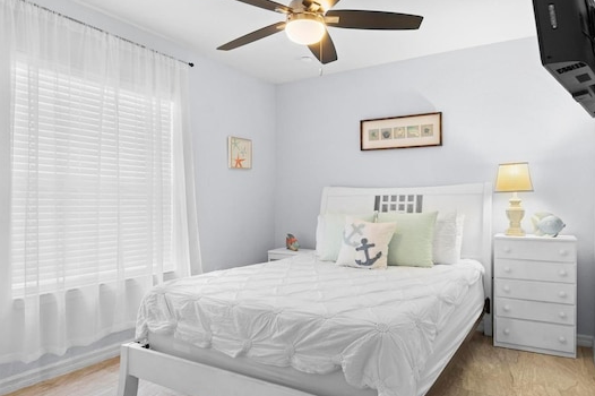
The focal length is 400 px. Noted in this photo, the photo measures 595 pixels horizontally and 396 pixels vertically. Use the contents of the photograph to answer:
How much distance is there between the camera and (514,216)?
3.20 meters

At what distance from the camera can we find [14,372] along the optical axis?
259 cm

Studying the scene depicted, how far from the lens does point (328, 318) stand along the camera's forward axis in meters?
1.70

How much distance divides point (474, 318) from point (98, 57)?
3341 mm

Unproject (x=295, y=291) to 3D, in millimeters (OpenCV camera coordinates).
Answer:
(-7, 518, 2191)

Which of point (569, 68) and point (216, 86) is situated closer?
point (569, 68)

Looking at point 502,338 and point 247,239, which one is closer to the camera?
point 502,338

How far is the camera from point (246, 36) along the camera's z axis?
262cm

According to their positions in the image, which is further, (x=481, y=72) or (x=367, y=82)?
(x=367, y=82)

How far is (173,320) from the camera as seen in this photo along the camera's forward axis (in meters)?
2.14

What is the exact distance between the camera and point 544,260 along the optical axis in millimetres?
2937

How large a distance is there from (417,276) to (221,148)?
8.03ft

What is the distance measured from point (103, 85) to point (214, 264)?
189 cm

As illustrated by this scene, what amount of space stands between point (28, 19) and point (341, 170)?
9.59 feet

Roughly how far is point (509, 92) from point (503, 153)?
54 cm

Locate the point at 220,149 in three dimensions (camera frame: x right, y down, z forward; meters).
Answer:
(-0.79, -0.49, 4.14)

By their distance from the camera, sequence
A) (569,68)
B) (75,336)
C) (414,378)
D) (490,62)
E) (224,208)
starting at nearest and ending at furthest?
(569,68) < (414,378) < (75,336) < (490,62) < (224,208)

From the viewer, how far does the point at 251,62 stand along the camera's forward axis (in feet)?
13.6

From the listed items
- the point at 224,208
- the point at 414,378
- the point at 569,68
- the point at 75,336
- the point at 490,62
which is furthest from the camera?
the point at 224,208

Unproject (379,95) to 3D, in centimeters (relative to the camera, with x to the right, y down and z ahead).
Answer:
(86, -107, 417)

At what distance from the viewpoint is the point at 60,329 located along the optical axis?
2745 mm

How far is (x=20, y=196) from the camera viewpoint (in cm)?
261

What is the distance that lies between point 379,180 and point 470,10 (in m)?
1.77
